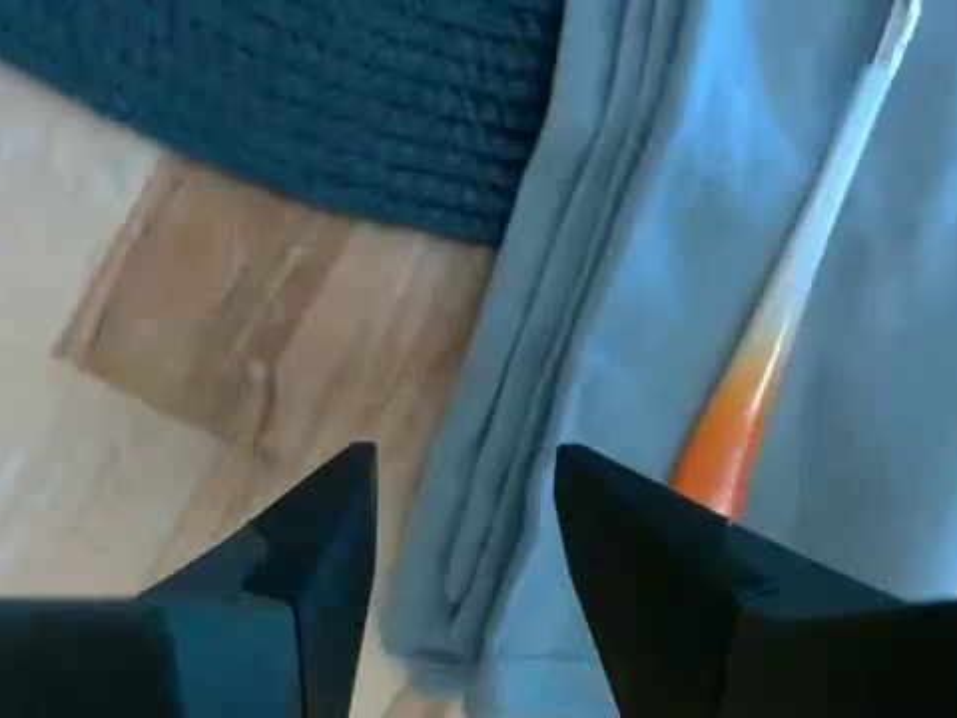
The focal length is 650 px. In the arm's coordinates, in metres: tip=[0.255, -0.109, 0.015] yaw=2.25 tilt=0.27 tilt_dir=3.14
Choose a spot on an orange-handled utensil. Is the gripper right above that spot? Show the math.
Orange-handled utensil: at (772, 348)
Where the gripper would land: (454, 450)
Error right in the image ~ 0.065 m
Error up in the image ~ 0.020 m
Image right, in the arm's axes = (cos(yaw), sin(yaw)) = (cos(2.25), sin(2.25)) = (-0.628, 0.778)
Image up, in the arm's axes = (-sin(yaw), cos(yaw)) = (-0.778, -0.628)
Move = error right * image right + error up * image up = 0.065 * (-0.628, 0.778) + 0.020 * (-0.778, -0.628) = (-0.056, 0.038) m
Goal = tip + move = (0.255, -0.109) + (-0.056, 0.038) = (0.199, -0.071) m
Length of the move = sqrt((-0.056)**2 + 0.038**2) = 0.068 m
Lined up (within 0.02 m)? 0.068 >= 0.02, so no
